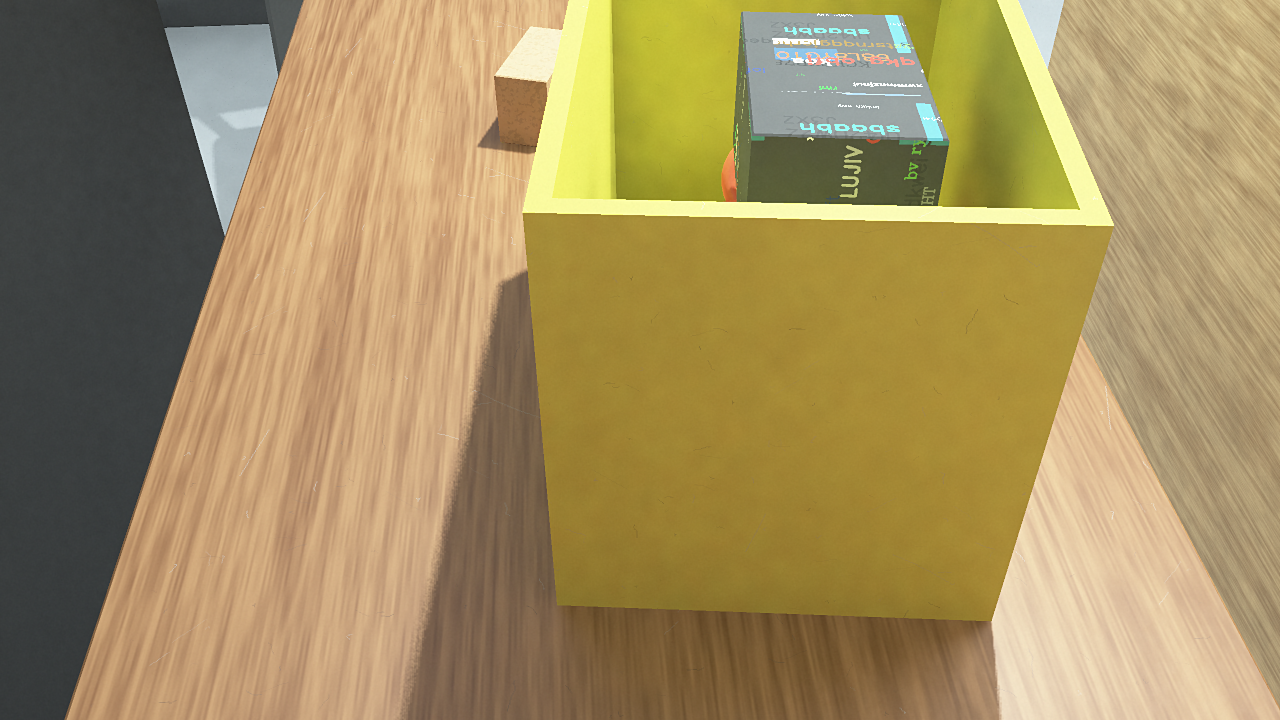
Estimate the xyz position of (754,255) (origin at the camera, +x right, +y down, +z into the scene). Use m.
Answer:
(0.040, -0.036, 0.417)

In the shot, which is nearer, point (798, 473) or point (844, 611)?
point (798, 473)

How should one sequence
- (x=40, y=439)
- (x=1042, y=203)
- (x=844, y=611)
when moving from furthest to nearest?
(x=40, y=439) > (x=844, y=611) > (x=1042, y=203)

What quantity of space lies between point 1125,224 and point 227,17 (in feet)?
6.927

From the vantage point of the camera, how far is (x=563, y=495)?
505mm

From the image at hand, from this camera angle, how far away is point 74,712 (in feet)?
1.689

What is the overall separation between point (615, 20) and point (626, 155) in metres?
0.088

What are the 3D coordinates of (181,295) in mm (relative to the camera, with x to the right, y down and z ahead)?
(-514, -72, 1338)

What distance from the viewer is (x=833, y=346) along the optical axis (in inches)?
17.41

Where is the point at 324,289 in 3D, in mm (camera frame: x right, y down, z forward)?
(-195, -43, 735)

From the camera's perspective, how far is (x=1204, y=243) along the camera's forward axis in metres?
1.093

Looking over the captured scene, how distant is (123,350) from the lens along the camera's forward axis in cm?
116.2

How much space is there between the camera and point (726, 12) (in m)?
0.666

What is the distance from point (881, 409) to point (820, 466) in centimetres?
3.9

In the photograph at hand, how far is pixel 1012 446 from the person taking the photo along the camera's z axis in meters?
0.472

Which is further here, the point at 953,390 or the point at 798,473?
the point at 798,473

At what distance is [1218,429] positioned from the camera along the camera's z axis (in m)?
1.085

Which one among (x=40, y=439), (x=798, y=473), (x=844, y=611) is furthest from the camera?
(x=40, y=439)

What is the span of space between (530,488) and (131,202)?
2.562 ft

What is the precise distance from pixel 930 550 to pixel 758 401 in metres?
0.117

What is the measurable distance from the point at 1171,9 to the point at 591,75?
31.73 inches

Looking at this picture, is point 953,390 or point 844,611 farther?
point 844,611

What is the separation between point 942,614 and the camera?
1.788 feet
